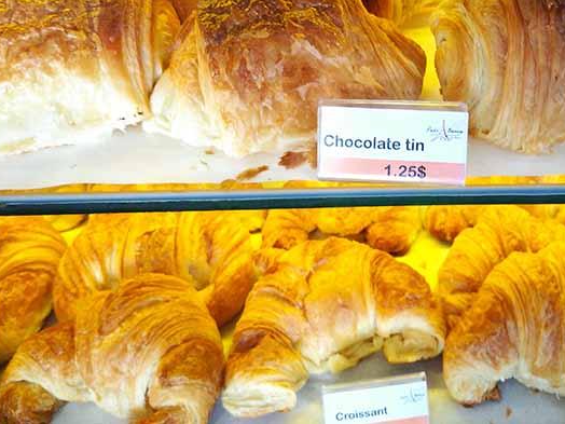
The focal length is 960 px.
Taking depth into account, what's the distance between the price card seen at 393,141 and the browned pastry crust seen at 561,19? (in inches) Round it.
3

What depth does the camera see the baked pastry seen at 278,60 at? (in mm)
334

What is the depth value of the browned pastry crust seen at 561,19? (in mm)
330

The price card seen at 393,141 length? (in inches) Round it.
2

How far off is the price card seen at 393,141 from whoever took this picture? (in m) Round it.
0.32

